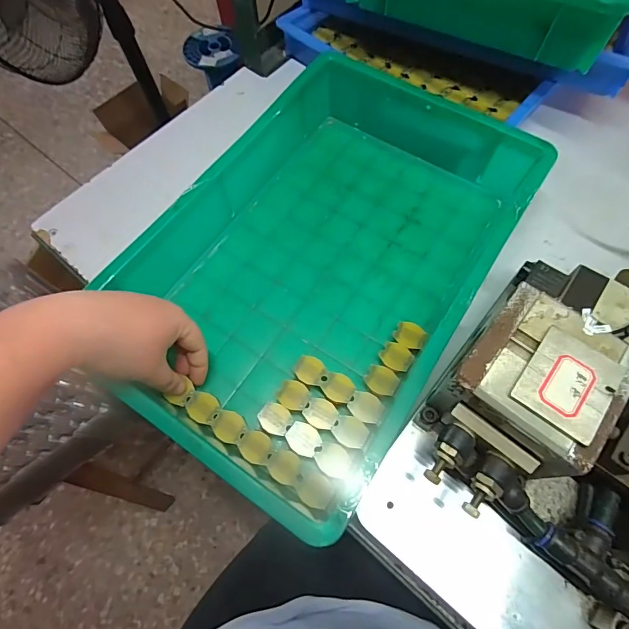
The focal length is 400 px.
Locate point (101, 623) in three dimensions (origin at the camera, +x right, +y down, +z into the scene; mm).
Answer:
(-488, 711, 921)

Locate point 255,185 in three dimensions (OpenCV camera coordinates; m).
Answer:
(-0.069, -0.153, 0.474)

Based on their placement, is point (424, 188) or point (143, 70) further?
point (143, 70)

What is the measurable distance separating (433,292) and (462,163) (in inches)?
6.75

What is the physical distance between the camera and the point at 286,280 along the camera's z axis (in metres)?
0.437

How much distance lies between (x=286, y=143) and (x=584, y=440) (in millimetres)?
420

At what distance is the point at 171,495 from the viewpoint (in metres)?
0.991

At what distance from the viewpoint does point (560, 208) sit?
1.574 ft

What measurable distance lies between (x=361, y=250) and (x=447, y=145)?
163mm

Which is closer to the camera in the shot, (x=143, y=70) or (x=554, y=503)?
(x=554, y=503)

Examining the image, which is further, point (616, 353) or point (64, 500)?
point (64, 500)

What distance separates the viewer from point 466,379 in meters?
0.256

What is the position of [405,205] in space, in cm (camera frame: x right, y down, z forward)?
(10.8, -13.0, 47.8)

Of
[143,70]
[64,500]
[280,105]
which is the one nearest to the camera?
[280,105]

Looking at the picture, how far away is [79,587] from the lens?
95.5 centimetres

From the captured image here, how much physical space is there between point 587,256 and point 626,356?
9.49 inches

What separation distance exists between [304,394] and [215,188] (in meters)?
0.229

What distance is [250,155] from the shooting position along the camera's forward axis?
1.426 ft

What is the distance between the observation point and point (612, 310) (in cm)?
33.6

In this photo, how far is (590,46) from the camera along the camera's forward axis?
1.297 ft

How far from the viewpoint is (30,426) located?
21.50 inches

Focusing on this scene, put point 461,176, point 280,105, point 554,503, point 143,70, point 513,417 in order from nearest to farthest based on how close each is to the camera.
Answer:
point 513,417, point 554,503, point 280,105, point 461,176, point 143,70

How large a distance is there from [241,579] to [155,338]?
0.955 ft
